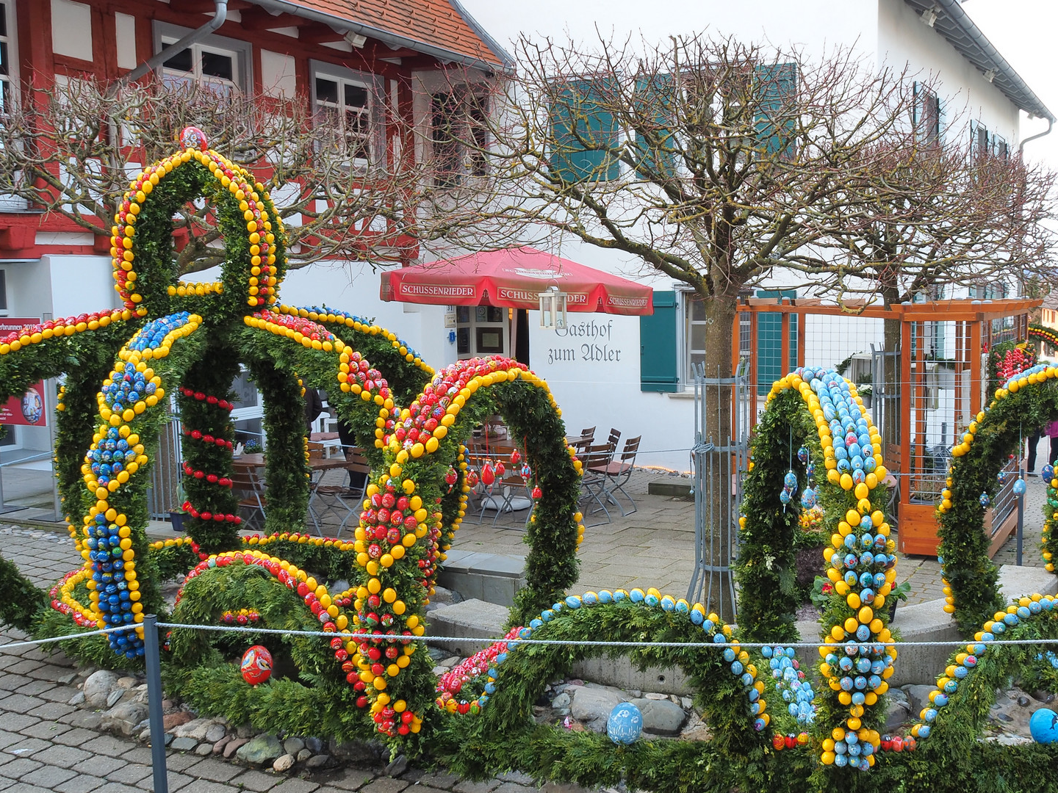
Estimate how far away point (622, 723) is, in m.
4.418
